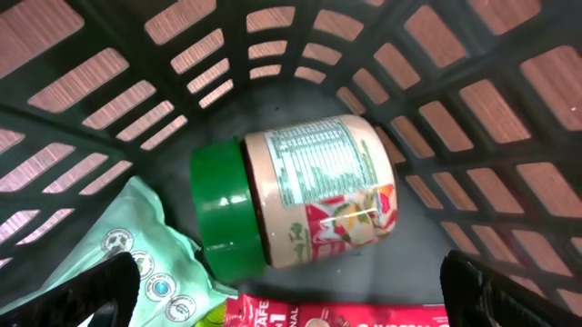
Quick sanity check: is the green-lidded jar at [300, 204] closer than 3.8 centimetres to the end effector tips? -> Yes.
